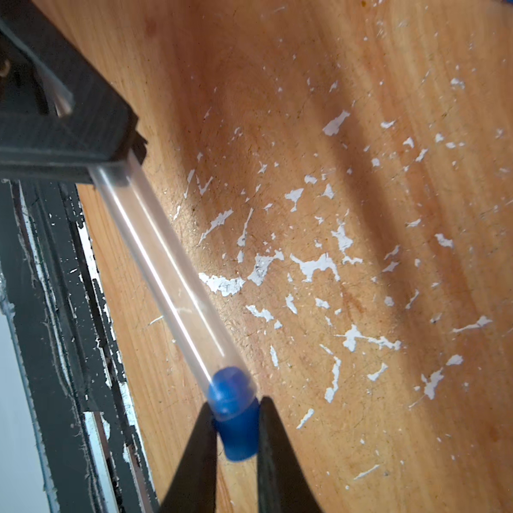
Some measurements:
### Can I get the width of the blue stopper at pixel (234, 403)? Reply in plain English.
Maybe 13 mm.

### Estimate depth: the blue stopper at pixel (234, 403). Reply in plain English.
81 mm or so.

